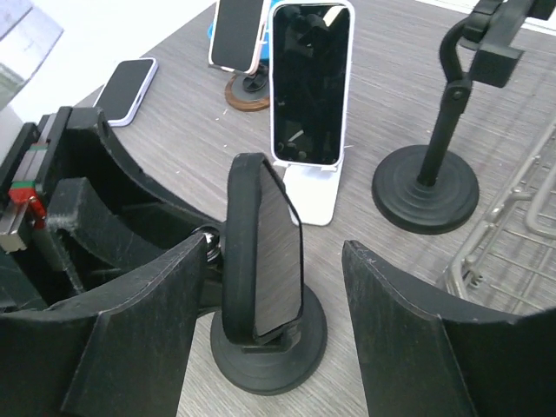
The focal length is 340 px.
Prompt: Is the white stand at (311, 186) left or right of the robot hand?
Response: Right.

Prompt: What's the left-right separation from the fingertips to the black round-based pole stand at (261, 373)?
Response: 13 millimeters left.

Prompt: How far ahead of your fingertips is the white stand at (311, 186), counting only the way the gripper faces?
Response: Roughly 193 millimeters.

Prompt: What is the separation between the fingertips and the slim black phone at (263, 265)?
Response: Roughly 20 millimeters.

